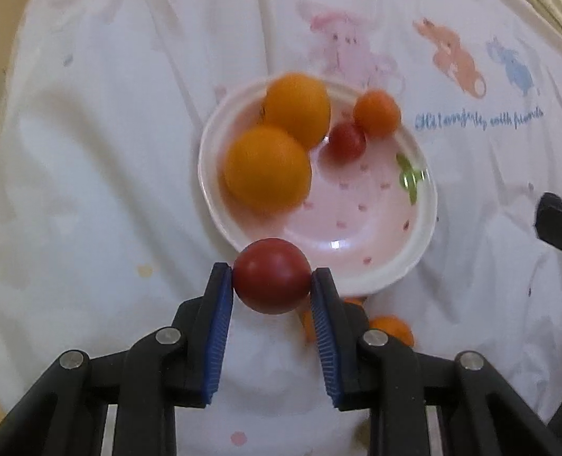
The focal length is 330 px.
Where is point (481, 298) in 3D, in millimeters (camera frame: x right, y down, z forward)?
(185, 70, 255)

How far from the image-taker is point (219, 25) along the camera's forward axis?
278 mm

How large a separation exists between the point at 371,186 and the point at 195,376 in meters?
0.240

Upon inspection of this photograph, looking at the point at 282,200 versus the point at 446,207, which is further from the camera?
the point at 446,207

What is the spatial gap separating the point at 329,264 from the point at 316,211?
0.148ft

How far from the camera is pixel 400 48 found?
1.098 ft

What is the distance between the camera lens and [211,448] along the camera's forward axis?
167mm

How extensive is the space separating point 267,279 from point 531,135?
44.8 centimetres

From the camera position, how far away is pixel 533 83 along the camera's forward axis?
38.6 cm

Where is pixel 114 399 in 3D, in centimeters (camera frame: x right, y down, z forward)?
(-4.1, 4.4, 6.6)

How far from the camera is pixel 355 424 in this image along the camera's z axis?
0.203 m

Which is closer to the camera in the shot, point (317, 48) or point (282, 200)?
point (282, 200)

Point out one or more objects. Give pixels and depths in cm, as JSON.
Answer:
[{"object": "small red tomato", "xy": [343, 143], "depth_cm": 26.2}, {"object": "pink plate", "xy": [374, 219], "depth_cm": 26.7}]

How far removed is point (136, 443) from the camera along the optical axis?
0.157ft

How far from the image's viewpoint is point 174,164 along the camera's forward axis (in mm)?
221

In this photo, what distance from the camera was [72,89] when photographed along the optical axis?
195mm

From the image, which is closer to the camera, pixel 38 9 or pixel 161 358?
pixel 161 358

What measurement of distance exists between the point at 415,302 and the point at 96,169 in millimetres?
265
